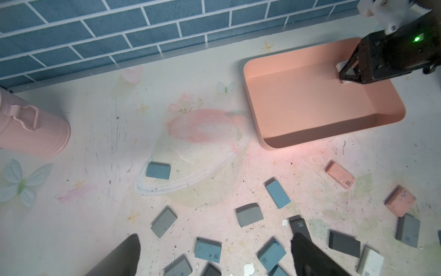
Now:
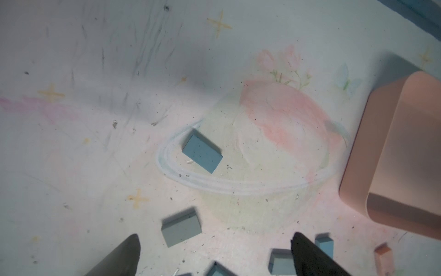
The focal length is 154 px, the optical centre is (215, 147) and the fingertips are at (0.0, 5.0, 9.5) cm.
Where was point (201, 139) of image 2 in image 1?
[154, 164]
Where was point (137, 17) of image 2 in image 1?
[106, 129]
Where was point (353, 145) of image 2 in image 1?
[252, 114]
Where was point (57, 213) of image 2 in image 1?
[93, 246]
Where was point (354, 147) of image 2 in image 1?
[252, 115]
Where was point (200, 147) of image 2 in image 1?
[154, 168]
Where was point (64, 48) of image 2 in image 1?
[80, 160]
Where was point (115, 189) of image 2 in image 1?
[119, 217]
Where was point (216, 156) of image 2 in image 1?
[166, 167]
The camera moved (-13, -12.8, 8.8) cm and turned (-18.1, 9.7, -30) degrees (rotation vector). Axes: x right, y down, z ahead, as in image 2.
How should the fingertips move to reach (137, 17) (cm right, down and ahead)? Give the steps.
Same point in image 1: (106, 129)
Lens distortion: small
Without the rotation = (106, 129) rotated by (18.1, -9.7, 30) degrees = (85, -12)
Shift in x = 85 - 137 = -52 px
Pixels from centre = 85 - 215 = -130 px
Depth = (focal length × move right - pixels from centre × move ahead) / shift = (154 × (-13) - (-130) × 8.8) / (-52) = (-2002 - (-1144)) / (-52) = -858 / (-52) = 16.5 cm
Right of the camera ≈ -8.4 cm
Down from the camera ≈ -13.1 cm
From the fingertips = (right, down, depth) - fingertips = (-8.4, -13.1, 16.5) - (0.0, 5.0, 9.5) = (-8.4, -18.1, 7.0) cm
Between the fingers? no
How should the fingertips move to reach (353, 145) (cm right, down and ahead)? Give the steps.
Same point in image 1: (252, 114)
Lens distortion: small
Without the rotation = (252, 114) rotated by (18.1, -9.7, 30) degrees = (254, 81)
Shift in x = 254 - 353 = -99 px
Pixels from centre = 254 - 215 = 39 px
Depth = (focal length × move right - pixels from centre × move ahead) / shift = (154 × (-13) - 39 × 8.8) / (-99) = (-2002 - 343.2) / (-99) = -2345.2 / (-99) = 23.7 cm
Right of the camera ≈ 21.2 cm
Down from the camera ≈ -0.5 cm
From the fingertips = (right, down, depth) - fingertips = (21.2, -0.5, 23.7) - (0.0, 5.0, 9.5) = (21.2, -5.5, 14.2) cm
Between the fingers? no
